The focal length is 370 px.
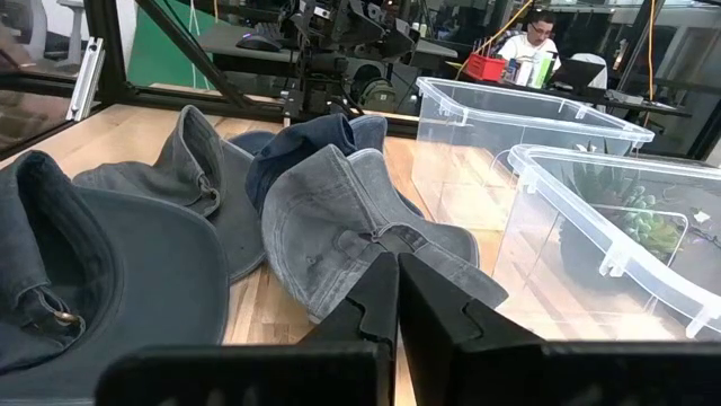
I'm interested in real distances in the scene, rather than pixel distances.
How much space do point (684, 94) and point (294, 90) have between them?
5461 mm

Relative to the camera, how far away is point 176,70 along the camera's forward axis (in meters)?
3.063

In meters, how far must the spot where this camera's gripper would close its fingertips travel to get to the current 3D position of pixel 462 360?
0.054

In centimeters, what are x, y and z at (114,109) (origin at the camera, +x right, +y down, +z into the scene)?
(-43.5, -16.0, 62.0)

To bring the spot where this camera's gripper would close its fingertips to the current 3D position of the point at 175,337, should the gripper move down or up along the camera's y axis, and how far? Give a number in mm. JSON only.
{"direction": "down", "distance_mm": 73}

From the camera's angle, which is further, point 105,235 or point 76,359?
point 105,235

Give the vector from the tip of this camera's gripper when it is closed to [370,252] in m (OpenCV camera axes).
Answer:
(-0.008, 0.027, 0.232)

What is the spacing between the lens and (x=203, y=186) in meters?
0.360

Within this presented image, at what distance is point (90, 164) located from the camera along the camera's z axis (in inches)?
17.64

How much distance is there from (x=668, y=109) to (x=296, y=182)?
10.640 feet

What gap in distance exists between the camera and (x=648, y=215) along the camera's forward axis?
0.333 m

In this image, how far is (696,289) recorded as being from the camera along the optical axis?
14.2 centimetres

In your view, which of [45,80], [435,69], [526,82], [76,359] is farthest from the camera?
[526,82]

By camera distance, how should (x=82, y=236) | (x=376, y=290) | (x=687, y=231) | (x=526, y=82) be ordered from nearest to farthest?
(x=376, y=290)
(x=82, y=236)
(x=687, y=231)
(x=526, y=82)

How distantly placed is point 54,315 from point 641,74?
4961mm

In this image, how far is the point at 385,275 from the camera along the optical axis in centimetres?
8.6

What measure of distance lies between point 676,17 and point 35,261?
566.4 cm

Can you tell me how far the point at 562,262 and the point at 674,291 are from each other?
10.5 centimetres

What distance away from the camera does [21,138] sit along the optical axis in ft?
1.561

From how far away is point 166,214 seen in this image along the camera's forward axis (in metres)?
0.287

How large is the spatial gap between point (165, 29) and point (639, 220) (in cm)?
72.4

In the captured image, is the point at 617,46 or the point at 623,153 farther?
the point at 617,46

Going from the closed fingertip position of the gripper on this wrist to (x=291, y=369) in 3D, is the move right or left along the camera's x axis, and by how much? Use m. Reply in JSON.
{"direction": "left", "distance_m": 0.018}

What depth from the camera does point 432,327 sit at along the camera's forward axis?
7.0 centimetres

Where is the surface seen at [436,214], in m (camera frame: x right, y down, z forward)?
(0.088, 0.015, 0.465)

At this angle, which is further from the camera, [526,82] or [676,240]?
[526,82]

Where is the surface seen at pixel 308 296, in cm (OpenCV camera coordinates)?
(-4.3, 6.7, 26.2)
